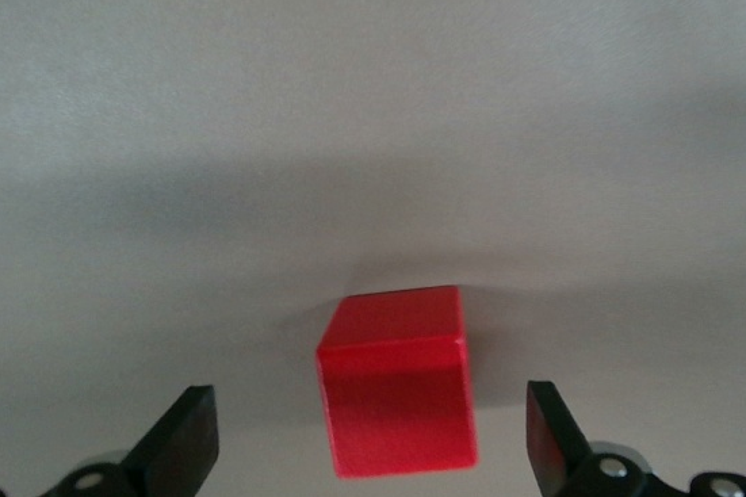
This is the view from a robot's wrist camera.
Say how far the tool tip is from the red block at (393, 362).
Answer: 0.011m
